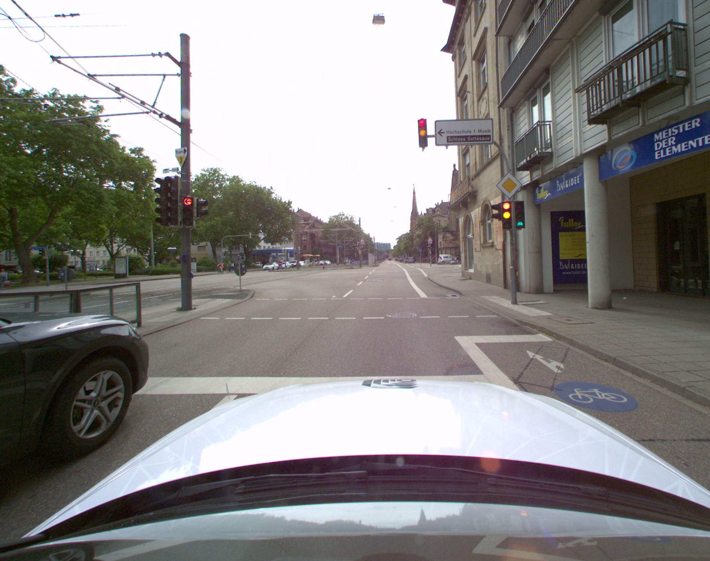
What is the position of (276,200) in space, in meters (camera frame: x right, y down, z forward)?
(-16.92, -17.22, 72.92)

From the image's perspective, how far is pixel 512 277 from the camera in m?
12.3

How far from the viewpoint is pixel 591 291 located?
8.00m

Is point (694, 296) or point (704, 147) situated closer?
point (704, 147)

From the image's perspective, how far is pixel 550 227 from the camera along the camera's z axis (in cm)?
1148

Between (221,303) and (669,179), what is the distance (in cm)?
1501

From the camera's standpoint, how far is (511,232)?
1223 cm

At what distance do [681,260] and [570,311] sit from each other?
19.8 feet

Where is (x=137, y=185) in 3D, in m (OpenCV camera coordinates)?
(-22.94, -10.12, 36.92)

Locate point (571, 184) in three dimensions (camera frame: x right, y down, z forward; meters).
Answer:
(6.20, -2.70, 8.78)

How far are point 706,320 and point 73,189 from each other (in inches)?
1545

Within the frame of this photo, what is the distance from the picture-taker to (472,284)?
1563cm

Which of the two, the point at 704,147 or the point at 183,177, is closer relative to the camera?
the point at 704,147

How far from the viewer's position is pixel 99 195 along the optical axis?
31.3 meters

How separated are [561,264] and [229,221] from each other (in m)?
67.5

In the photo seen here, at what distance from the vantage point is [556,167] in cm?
904

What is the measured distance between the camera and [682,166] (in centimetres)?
887

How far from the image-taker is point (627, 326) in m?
5.81

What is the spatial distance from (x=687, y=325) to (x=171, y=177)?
1233 centimetres

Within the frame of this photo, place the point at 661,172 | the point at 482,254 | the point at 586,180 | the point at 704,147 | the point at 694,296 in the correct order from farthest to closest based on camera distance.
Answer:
the point at 482,254
the point at 661,172
the point at 694,296
the point at 586,180
the point at 704,147

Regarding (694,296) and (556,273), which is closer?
(694,296)

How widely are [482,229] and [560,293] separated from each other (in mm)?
5852

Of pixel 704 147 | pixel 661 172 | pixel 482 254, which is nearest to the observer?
pixel 704 147
